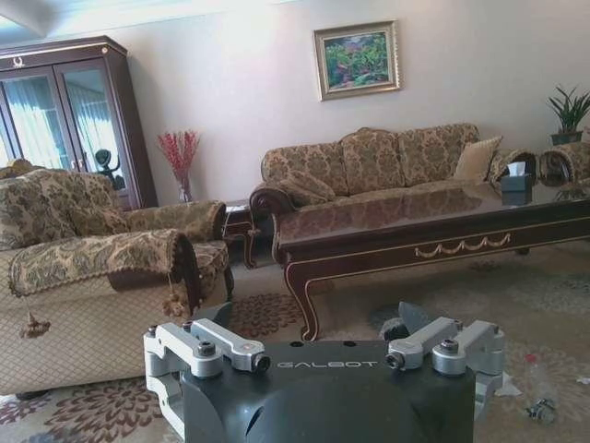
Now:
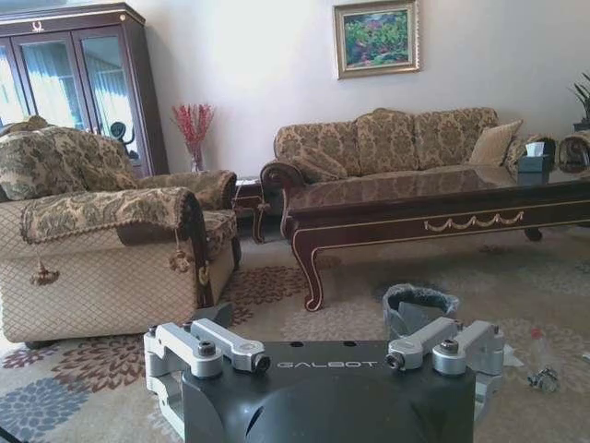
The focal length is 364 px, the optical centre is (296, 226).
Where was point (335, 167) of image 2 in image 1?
[323, 189]
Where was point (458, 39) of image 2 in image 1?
[436, 58]
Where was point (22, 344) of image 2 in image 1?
[12, 396]
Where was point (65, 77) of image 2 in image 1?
[48, 111]
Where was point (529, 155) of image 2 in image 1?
[512, 174]
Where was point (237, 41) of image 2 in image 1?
[220, 68]
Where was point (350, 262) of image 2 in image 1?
[343, 286]
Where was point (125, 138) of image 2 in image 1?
[111, 166]
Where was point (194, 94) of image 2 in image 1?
[180, 121]
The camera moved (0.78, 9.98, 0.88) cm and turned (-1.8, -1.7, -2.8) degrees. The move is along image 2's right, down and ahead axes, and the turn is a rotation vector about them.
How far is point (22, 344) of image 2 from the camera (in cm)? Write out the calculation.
Match in image 1: (12, 396)
Lens distortion: small
Without the rotation = (12, 396) rotated by (1.8, 1.7, 2.8) degrees = (25, 365)
Parallax in y = 365 − 344 = 21 px
Pixels from centre = 365 − 226 = 139 px
Depth = (focal length × move down − pixels from centre × move ahead) / parallax = (364 × 9.98 − 139 × 0.88) / 21 = (3632.72 − 122.32) / 21 = 3510.4 / 21 = 167.2 cm
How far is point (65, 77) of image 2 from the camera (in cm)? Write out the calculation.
Match in image 1: (48, 111)
Lens distortion: small
Without the rotation = (48, 111) rotated by (1.8, 1.7, 2.8) degrees = (67, 89)
Parallax in y = 89 − 77 = 12 px
Pixels from centre = 89 − 226 = -137 px
Depth = (focal length × move down − pixels from centre × move ahead) / parallax = (364 × 9.98 − (-137) × 0.88) / 12 = (3632.72 − (-120.56)) / 12 = 3753.28 / 12 = 312.8 cm
